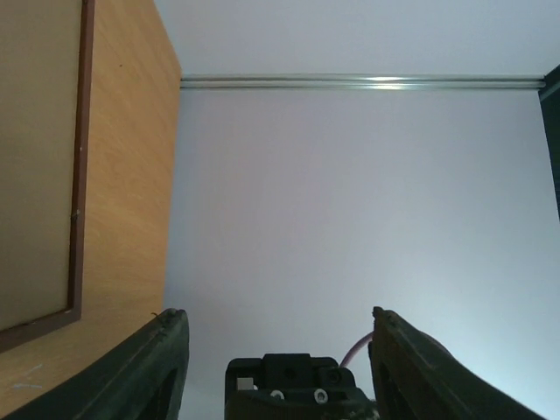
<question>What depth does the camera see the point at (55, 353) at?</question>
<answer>I'd say 35.6 cm.</answer>
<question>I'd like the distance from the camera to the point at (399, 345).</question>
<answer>I'd say 7.4 cm.</answer>
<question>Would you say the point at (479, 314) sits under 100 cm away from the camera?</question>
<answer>yep</answer>
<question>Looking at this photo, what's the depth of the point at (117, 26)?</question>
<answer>49.8 cm or so.</answer>
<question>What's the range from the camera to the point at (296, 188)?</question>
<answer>The point at (296, 188) sits about 81.8 cm away.</answer>
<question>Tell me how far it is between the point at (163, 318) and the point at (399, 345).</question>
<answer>Straight line: 5.6 cm.</answer>
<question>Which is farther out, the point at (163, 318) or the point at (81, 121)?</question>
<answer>The point at (81, 121) sits farther back.</answer>
